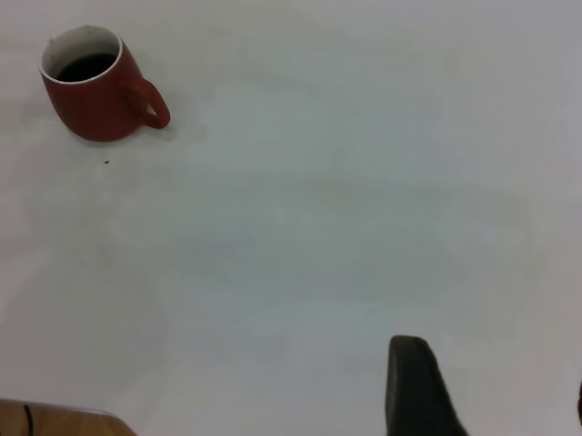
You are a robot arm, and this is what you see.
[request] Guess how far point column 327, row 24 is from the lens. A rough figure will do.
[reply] 0.60 m or so.
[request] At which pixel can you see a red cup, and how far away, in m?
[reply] column 91, row 95, 0.47 m
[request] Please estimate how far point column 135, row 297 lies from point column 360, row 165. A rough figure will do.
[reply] Best guess: 0.23 m.
